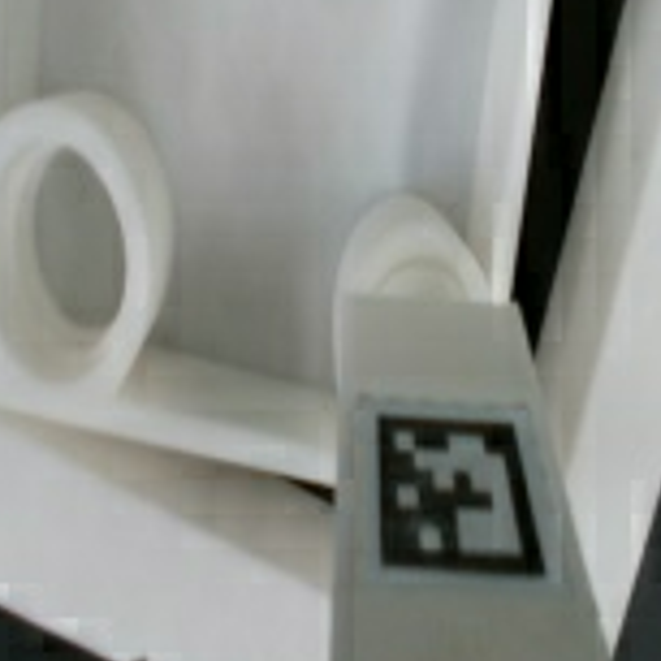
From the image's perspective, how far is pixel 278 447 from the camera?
0.441ft

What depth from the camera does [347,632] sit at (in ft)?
0.241

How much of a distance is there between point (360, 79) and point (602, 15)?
0.056 meters

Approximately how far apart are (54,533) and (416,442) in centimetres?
7.6

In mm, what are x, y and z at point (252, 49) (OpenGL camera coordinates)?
(-16, 34, -150)

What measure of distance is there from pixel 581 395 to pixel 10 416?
11.0 cm

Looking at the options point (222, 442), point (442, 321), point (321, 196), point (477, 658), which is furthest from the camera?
point (321, 196)

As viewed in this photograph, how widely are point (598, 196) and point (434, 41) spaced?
0.133ft

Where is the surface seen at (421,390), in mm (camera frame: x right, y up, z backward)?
(14, -5, -101)

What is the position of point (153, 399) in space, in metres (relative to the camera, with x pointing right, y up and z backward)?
(-0.035, -0.008, -0.138)

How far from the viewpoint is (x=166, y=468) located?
0.453 feet

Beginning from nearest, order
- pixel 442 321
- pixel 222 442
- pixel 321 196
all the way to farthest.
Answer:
pixel 442 321 < pixel 222 442 < pixel 321 196

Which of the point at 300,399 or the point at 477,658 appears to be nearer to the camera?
the point at 477,658

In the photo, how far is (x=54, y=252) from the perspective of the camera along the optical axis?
151mm

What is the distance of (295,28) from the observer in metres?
0.150

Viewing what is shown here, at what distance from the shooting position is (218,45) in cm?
15.0

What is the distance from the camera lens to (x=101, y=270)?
0.500ft

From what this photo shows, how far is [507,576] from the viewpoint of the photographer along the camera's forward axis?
79mm

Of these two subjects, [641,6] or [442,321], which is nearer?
[442,321]

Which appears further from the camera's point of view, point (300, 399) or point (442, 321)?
point (300, 399)

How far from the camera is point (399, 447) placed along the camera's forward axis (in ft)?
0.306

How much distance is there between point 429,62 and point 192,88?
5.2 centimetres
